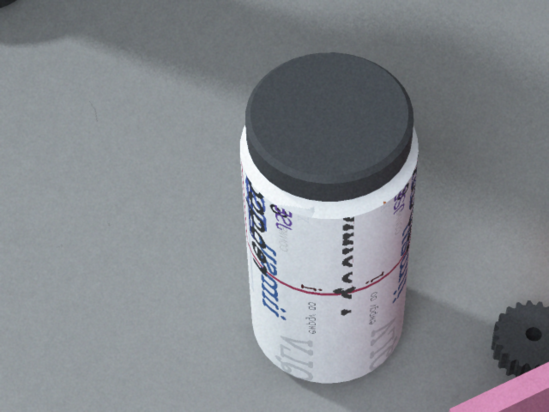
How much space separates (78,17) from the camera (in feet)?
2.531

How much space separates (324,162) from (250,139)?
1.16 inches

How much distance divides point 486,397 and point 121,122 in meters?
0.293

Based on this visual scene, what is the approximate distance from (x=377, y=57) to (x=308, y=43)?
0.036m

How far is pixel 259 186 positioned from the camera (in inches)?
21.36

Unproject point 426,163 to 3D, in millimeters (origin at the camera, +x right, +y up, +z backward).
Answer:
(74, 21, -710)

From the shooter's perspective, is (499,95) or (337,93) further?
(499,95)

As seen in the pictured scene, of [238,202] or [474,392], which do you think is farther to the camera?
[238,202]

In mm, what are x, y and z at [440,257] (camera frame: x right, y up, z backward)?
(77, -24, -679)

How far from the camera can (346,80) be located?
1.793 ft

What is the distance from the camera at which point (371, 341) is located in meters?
0.616

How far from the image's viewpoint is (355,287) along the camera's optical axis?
57.5 centimetres

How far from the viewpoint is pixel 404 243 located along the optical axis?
57.9cm

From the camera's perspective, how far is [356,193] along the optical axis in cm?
52.9

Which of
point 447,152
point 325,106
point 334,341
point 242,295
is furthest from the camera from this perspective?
point 447,152

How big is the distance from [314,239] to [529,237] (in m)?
0.172

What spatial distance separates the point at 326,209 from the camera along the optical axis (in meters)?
0.534

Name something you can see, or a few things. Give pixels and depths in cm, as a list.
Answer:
- gear (521, 338): 63.7 cm
